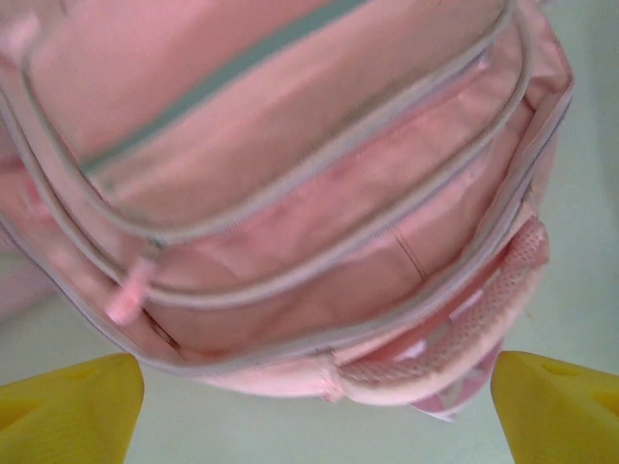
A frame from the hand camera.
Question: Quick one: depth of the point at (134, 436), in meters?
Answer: 0.219 m

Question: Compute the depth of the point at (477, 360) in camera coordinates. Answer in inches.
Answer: 7.0 in

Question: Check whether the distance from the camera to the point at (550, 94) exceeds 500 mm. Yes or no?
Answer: no

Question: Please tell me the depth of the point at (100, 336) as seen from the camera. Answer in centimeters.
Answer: 23.5 cm

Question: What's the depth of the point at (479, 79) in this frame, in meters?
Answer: 0.183 m

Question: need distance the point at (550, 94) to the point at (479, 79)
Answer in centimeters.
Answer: 6.0 cm

